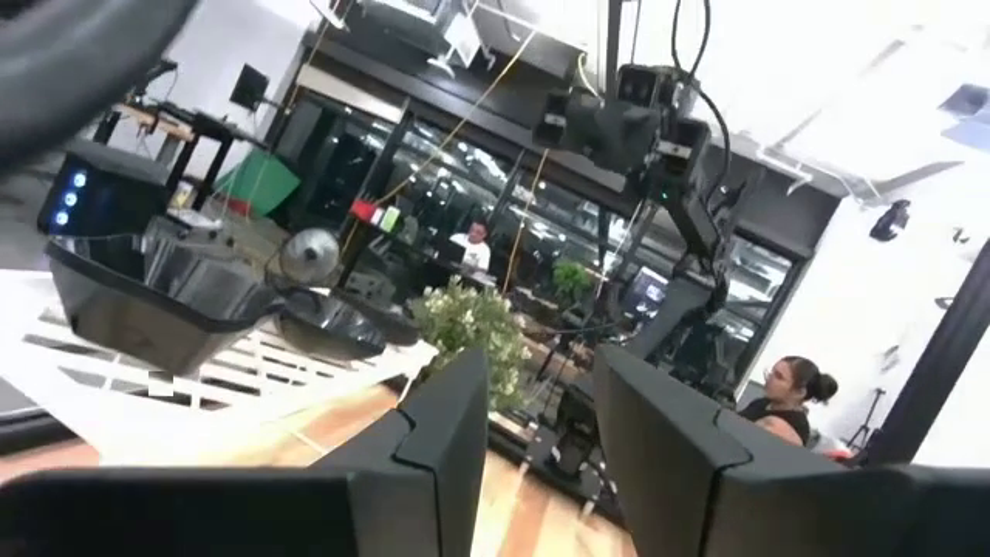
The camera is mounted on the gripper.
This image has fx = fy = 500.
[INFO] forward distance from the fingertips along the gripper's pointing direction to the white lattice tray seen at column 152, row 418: 89 mm
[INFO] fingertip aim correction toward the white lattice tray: Left by 163 mm, down by 75 mm
